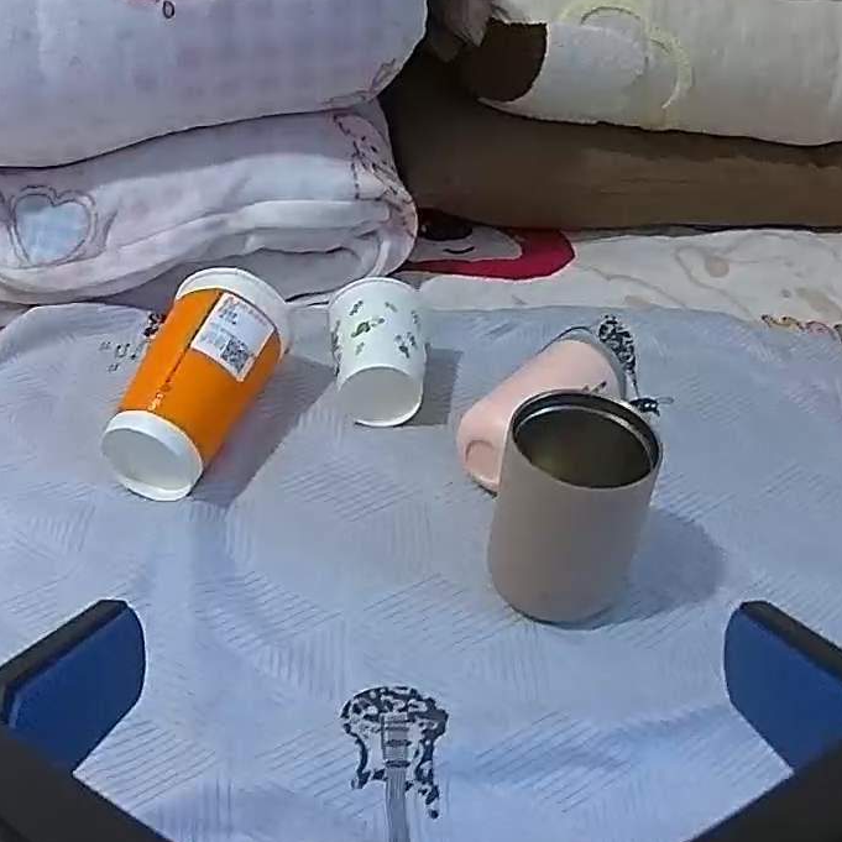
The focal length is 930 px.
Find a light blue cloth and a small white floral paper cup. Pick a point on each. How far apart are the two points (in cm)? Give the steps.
Light blue cloth: pixel (289, 595), depth ≈ 48.8 cm
Small white floral paper cup: pixel (376, 349), depth ≈ 58.1 cm
Offset across the image ≈ 14.4 cm
Depth offset = 58.1 − 48.8 = 9.3 cm
Total distance = √(offset across the image² + depth offset²) = √(14.4² + 9.3²) = 17.1 cm
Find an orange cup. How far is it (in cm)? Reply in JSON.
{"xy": [195, 398], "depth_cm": 52.4}
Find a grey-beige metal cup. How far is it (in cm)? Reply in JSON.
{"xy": [573, 505], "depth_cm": 42.9}
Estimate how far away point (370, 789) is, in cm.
40.2
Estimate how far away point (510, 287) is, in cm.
78.5
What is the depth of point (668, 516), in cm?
55.7
